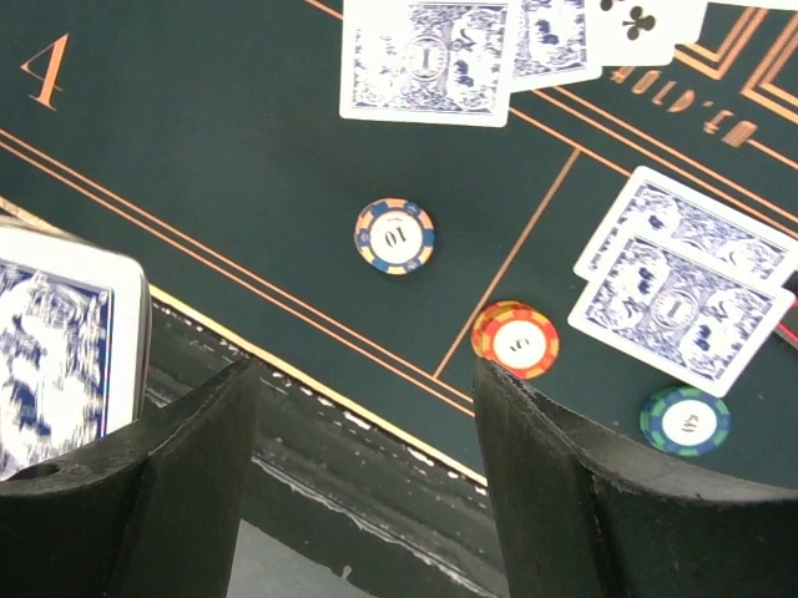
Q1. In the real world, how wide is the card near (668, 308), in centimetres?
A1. 6.2 cm

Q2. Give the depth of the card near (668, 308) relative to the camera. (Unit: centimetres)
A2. 28.2 cm

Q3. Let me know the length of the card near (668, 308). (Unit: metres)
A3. 0.087 m

